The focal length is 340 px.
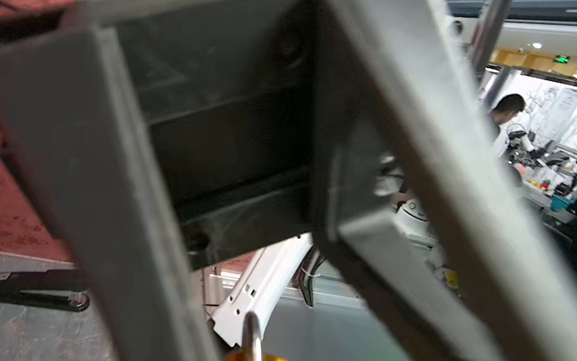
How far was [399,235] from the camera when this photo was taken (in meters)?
0.091

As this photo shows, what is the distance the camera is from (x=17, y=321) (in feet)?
1.535

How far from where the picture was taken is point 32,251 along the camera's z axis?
2.082 ft

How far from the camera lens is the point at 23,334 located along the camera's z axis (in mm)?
456

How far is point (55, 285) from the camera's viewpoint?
0.509 metres

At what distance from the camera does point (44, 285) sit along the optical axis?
0.503m

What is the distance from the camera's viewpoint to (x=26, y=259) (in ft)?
1.890
